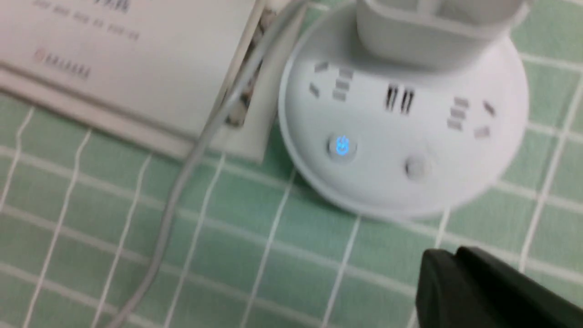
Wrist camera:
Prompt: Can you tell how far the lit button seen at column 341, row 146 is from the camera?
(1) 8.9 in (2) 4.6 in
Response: 1

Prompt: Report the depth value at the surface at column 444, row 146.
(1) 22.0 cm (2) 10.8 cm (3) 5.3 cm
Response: 1

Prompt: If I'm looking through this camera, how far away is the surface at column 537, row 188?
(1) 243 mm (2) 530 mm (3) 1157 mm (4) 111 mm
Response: 1

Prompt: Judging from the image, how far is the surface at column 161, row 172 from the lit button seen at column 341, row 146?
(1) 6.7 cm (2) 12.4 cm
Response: 2

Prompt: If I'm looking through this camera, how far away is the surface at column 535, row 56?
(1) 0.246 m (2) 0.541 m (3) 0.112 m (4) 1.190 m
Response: 1

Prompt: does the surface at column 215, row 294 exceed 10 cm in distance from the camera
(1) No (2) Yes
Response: 2

